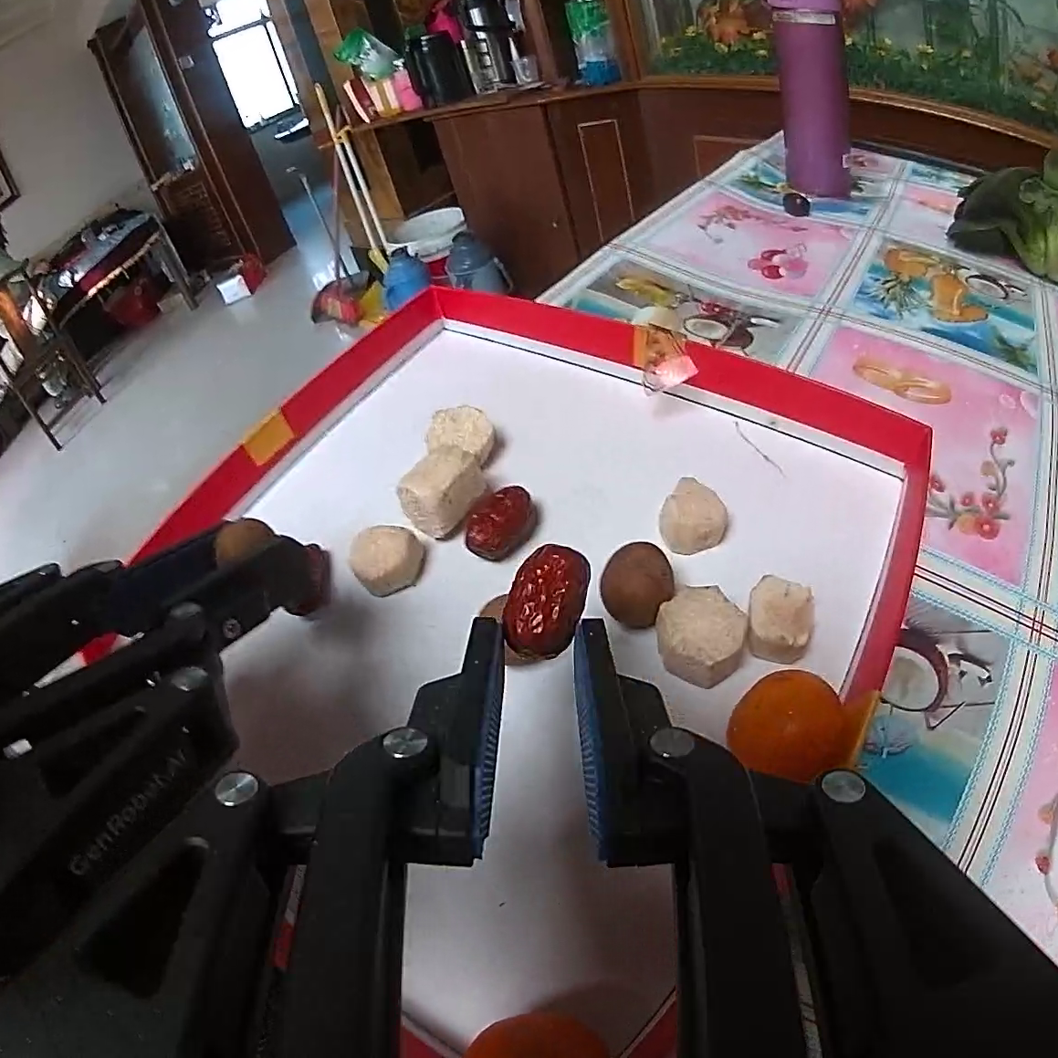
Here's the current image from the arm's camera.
Which side of the wrinkled red date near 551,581, left or right from the camera's view, is nearer to the orange near 790,726 for a hand to reach in? Format: JSON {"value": "right"}
Measuring how far the wrinkled red date is from the orange near 790,726, with the tape's end hooked on the orange near 790,726, which way does the tape run across the photo: right or left? Format: JSON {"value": "left"}
